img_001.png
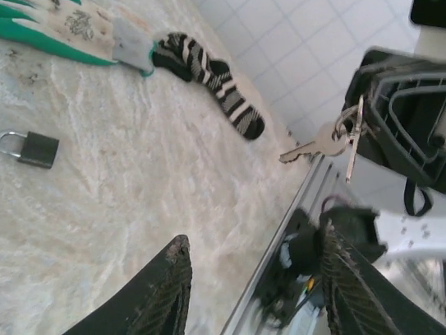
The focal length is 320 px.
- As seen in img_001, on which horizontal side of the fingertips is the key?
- Right.
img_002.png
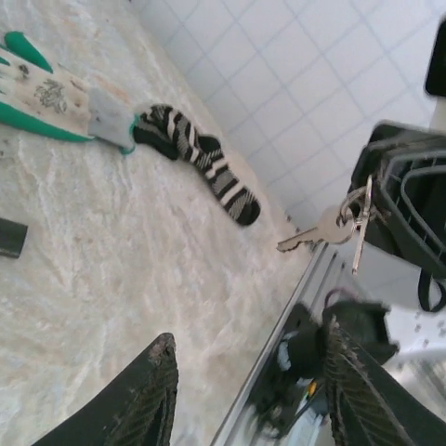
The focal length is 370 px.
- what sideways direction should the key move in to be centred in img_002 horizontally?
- Left.
